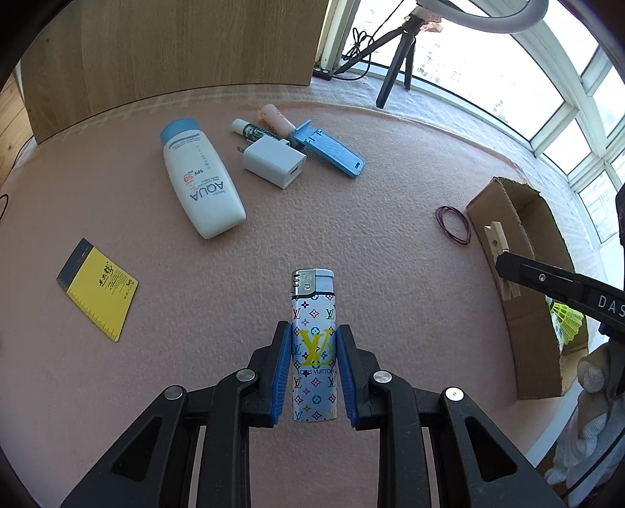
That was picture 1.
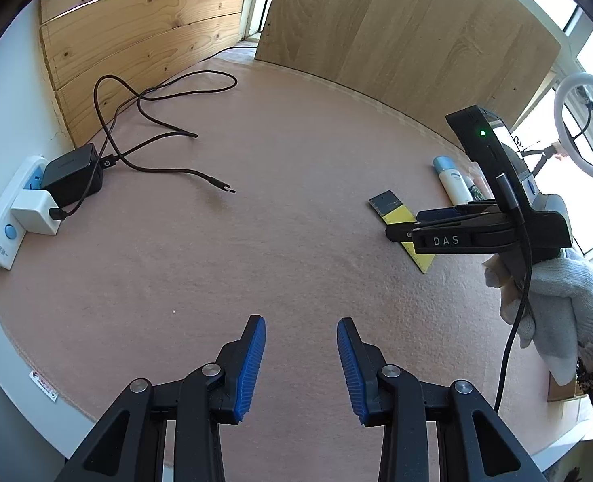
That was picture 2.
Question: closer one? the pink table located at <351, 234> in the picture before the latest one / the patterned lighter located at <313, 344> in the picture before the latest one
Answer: patterned lighter

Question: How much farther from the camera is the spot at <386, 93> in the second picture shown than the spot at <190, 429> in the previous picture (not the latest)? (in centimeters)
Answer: 34.5

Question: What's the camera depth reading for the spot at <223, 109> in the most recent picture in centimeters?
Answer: 28.8

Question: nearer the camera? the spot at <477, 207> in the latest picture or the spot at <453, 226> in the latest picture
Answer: spot at <453, 226> in the latest picture

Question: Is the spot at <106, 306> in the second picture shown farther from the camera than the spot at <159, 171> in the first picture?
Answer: No.

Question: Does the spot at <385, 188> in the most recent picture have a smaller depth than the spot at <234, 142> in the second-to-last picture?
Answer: No.

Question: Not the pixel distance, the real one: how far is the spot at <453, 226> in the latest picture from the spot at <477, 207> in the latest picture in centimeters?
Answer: 8.2

